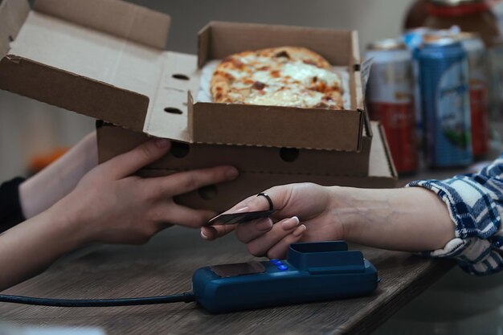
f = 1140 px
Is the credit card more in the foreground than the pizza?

yes

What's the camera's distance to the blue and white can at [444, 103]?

1.57 meters

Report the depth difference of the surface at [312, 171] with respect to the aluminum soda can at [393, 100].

-0.29 meters

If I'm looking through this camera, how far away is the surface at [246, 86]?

1.30 meters

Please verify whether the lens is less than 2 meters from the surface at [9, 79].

yes

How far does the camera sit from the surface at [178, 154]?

1.25 meters

